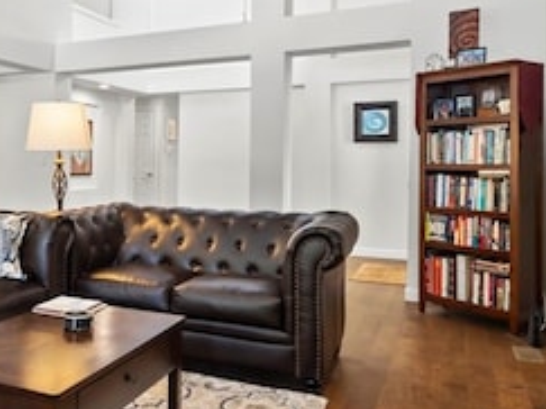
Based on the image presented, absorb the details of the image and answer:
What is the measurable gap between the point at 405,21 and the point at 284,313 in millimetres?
2962

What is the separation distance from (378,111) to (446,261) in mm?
2894

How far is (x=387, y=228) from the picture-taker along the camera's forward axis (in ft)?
24.4

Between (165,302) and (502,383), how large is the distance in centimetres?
174

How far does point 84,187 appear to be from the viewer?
7.90 metres

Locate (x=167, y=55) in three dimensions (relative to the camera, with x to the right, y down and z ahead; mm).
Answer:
(-1001, -1390, 5501)

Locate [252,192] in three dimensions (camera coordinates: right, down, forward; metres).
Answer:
(-0.23, -0.12, 5.46)

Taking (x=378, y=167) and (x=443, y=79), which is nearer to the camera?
(x=443, y=79)

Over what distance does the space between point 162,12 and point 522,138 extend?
4965mm

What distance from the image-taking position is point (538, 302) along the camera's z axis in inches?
173

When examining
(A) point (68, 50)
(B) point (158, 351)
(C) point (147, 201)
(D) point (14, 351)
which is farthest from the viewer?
(C) point (147, 201)

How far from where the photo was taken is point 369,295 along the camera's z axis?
17.7 ft

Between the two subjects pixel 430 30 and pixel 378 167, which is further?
pixel 378 167

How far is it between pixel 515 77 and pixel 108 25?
4826 mm

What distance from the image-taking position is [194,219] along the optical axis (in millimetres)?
3893

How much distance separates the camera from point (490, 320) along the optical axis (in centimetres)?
474

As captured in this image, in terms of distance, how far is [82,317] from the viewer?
84.8 inches

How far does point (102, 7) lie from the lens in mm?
7652

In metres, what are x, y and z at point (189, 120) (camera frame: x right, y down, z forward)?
(-1.22, -1.20, 8.49)

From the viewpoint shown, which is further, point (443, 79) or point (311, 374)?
point (443, 79)

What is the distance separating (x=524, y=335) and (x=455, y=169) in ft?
3.86

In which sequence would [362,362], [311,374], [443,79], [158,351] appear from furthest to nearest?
[443,79]
[362,362]
[311,374]
[158,351]

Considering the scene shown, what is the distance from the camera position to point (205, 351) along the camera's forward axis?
3.18m
